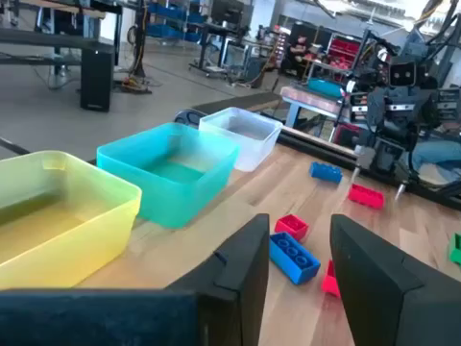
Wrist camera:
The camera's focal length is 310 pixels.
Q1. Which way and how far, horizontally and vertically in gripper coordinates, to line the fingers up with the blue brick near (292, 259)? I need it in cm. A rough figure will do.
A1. Right 1 cm, down 15 cm.

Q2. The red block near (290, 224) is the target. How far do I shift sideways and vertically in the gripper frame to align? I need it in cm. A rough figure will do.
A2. Right 1 cm, down 14 cm.

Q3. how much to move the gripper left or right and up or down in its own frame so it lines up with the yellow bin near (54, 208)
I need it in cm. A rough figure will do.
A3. Left 25 cm, down 9 cm.

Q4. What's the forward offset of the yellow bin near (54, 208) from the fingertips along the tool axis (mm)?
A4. 205 mm.

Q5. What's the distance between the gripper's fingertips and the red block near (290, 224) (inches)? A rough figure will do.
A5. 12 in.

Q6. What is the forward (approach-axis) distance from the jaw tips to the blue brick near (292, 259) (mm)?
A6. 194 mm.

